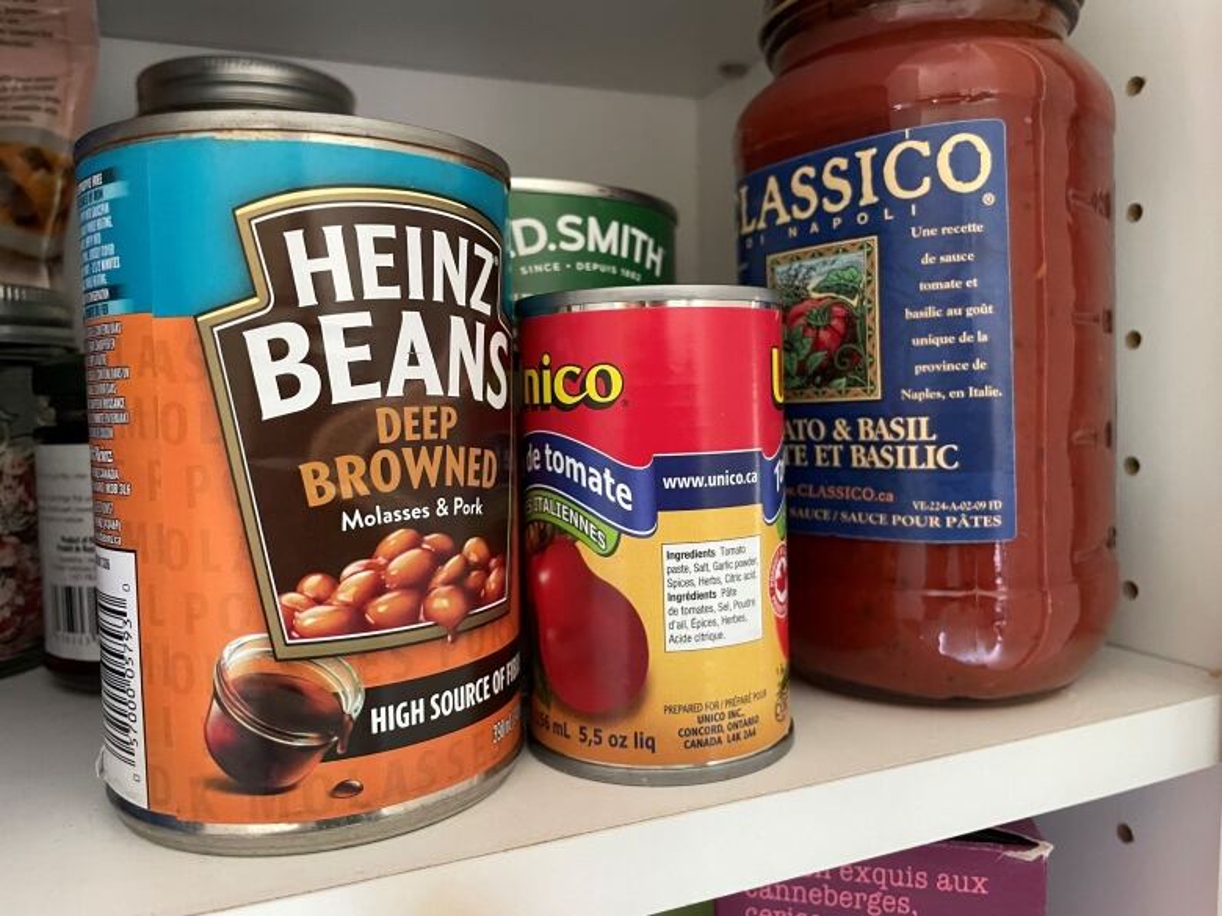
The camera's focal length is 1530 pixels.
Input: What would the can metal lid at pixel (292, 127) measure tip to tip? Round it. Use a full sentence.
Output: The longest side of the can metal lid at pixel (292, 127) is approximately 3 inches.
